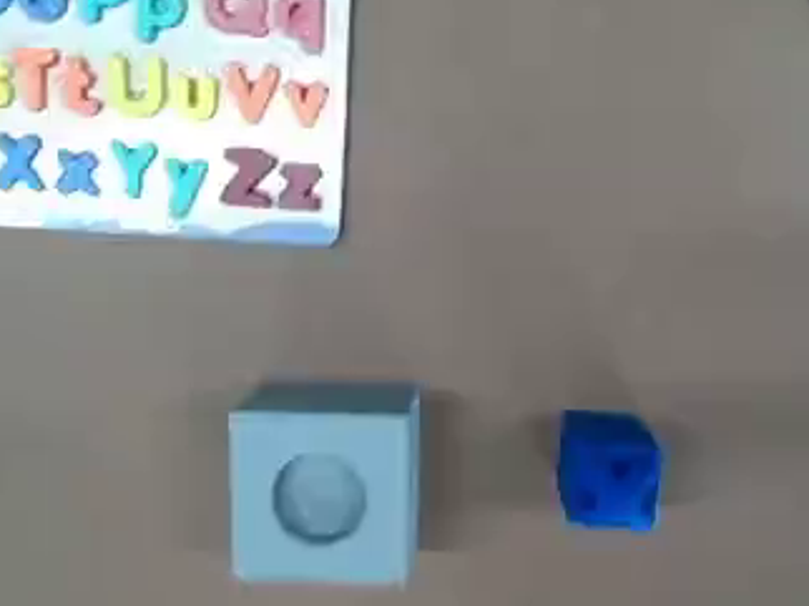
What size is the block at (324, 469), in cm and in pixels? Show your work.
Actual size ≈ 10.7 cm
Endpoints: (324, 383), (324, 582)
Size in the image = 582 − 383 = 199 px
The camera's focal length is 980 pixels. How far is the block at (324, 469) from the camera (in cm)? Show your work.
Distance = focal length × actual size / size in the image = 980 × 10.7 / 199 = 52.7 cm
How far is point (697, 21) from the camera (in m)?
0.53
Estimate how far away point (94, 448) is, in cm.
57.4
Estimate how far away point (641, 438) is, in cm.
51.6
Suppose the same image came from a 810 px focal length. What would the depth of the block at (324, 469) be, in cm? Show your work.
Distance = focal length × actual size / size in the image = 810 × 10.7 / 199 = 43.6 cm
